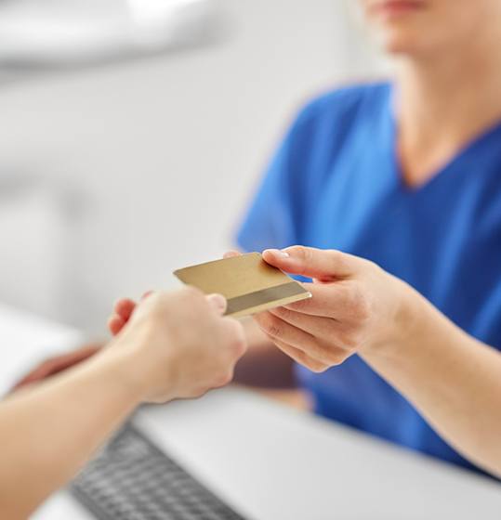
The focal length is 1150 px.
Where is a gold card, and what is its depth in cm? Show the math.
Position in the image: (244, 283)
Edge pixels: (174, 271), (310, 295)
Apparent size = sqrt((310 - 174)**2 + (295 - 271)**2) = 138 px
Real size ~ 8.3 cm
Depth = focal length * real size / apparent size = 1150 * 8.3 / 138 = 69.2 cm
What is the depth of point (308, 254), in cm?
72.2
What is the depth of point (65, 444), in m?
0.579
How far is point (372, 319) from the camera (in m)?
0.747
